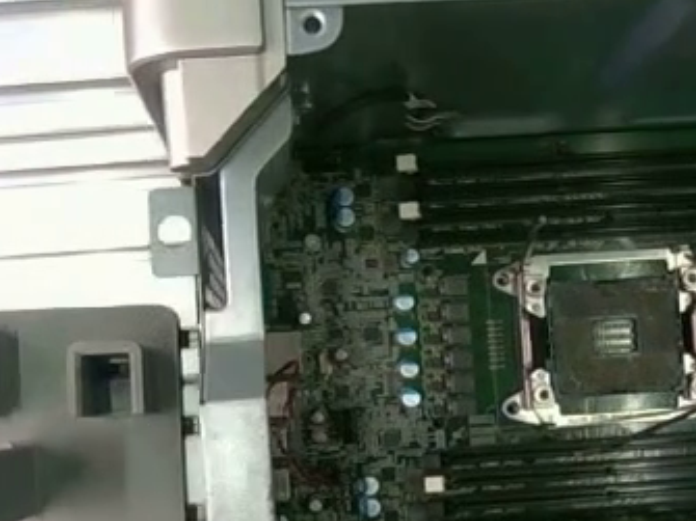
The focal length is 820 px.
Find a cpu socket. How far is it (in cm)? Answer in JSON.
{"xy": [620, 326], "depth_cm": 35.8}
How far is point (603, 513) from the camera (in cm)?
35.7
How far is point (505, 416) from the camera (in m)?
0.36
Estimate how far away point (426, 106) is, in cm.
32.6
